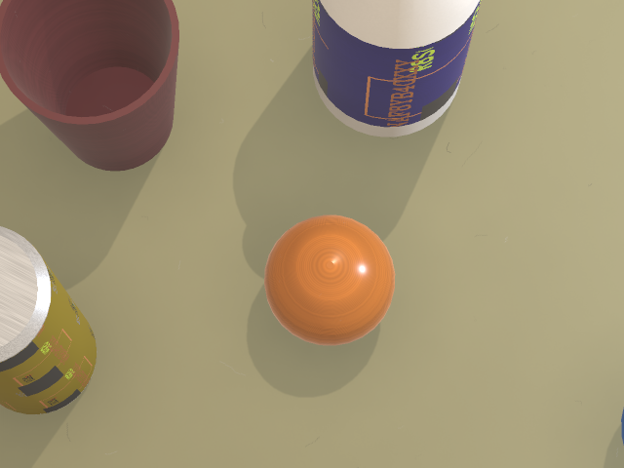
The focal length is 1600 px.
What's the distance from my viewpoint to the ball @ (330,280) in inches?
about 26.0 inches
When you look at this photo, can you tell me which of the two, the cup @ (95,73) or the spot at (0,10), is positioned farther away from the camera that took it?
the cup @ (95,73)
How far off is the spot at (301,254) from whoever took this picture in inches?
about 26.2 inches
